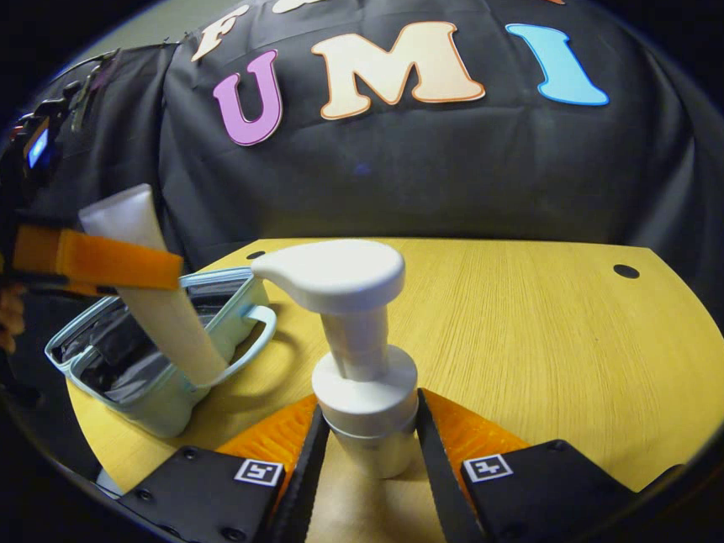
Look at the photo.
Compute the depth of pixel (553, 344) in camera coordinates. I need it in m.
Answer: That's 0.222 m.
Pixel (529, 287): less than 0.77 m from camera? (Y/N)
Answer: Y
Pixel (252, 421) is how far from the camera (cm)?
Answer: Estimated at 20.8 cm.
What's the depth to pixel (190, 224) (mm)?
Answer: The camera is 915 mm from pixel (190, 224).
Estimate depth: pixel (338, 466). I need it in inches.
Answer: Estimated at 6.0 in.
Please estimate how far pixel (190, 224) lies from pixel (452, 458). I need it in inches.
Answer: I'd say 45.5 in.
